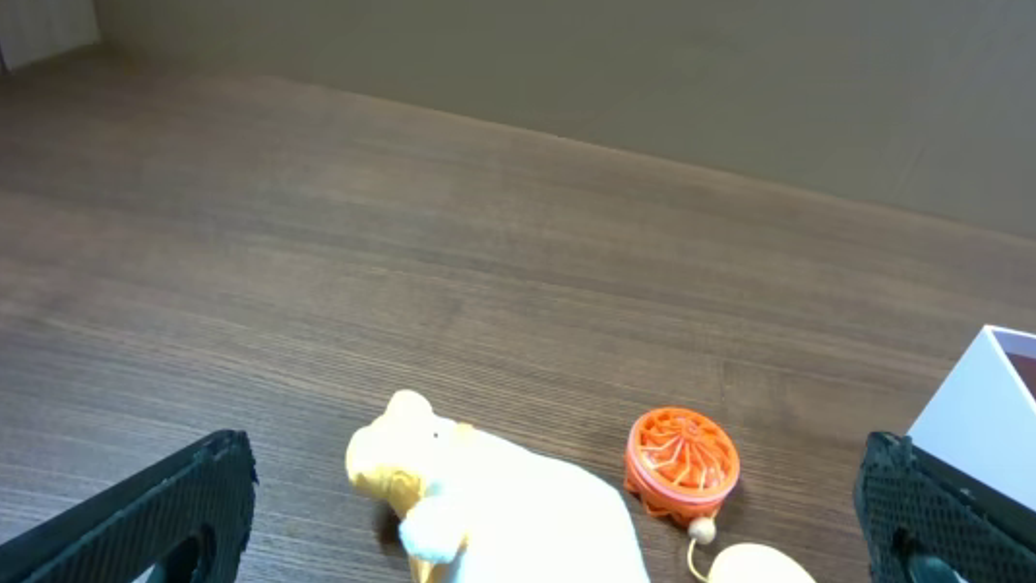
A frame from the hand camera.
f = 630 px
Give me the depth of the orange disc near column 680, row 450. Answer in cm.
28.9 cm
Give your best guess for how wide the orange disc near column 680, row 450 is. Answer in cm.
5.1 cm
